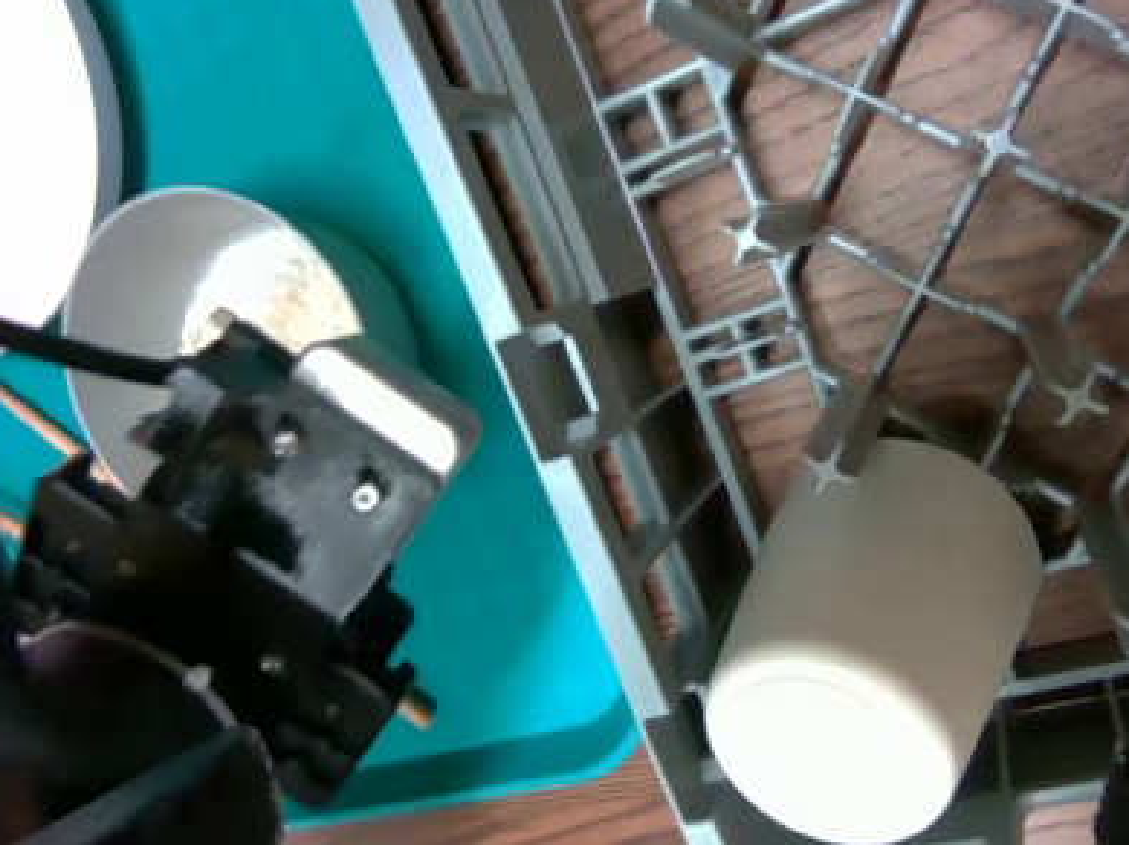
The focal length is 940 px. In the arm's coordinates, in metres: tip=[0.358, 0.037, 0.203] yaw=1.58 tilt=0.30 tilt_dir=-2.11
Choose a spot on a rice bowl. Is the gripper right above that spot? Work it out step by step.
Rice bowl: pixel (201, 253)
Spot straight below the gripper: (825, 460)
Offset right in the picture ≈ -0.235 m
Offset up in the picture ≈ 0.033 m
Picture right, in the arm's axes = (cos(yaw), sin(yaw)) = (cos(1.58), sin(1.58)) = (-0.009, 1.000)
Picture up, in the arm's axes = (-sin(yaw), cos(yaw)) = (-1.000, -0.009)
Move = offset right × picture right + offset up × picture up = -0.235 × (-0.009, 1.000) + 0.033 × (-1.000, -0.009) = (-0.031, -0.235) m
Goal = tip + move = (0.358, 0.037) + (-0.031, -0.235) = (0.327, -0.198) m
Length of the move = √((-0.031)² + (-0.235)²) = 0.237 m
Lined up (within 0.02 m)? 0.237 ≥ 0.02, so no
